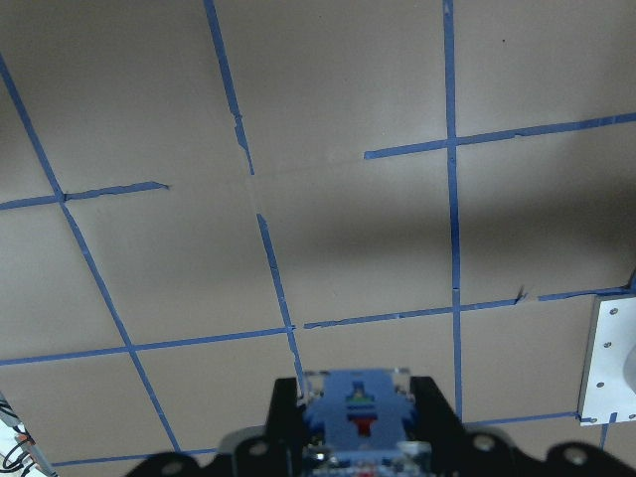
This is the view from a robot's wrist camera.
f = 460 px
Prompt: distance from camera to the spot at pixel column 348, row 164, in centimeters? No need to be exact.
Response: 54 cm

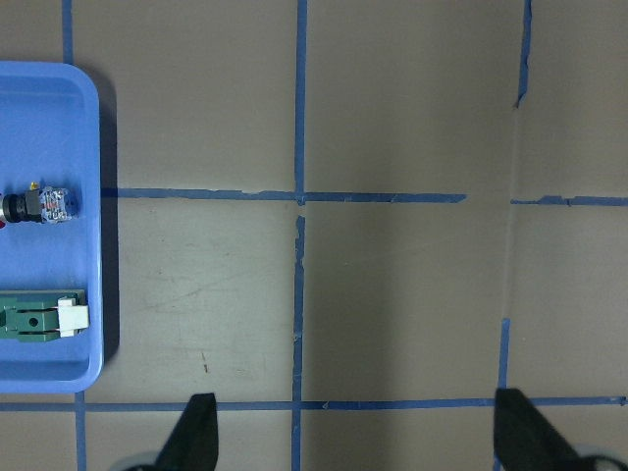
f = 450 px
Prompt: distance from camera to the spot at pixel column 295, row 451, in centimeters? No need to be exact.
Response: 52 cm

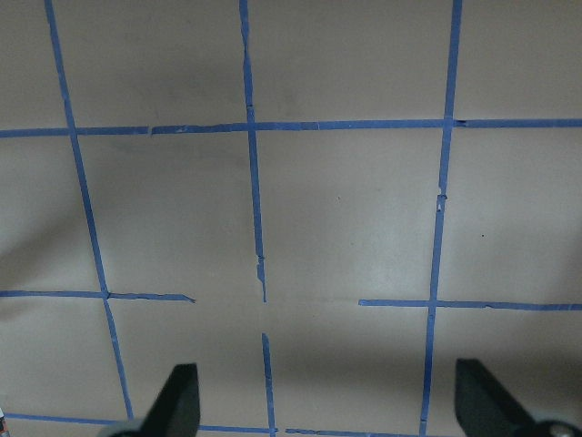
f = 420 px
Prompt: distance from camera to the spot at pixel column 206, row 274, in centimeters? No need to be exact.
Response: 60 cm

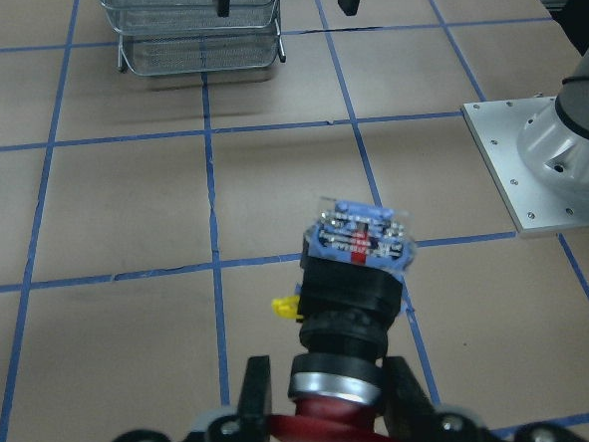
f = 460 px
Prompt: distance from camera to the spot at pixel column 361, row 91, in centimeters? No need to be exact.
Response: 81 cm

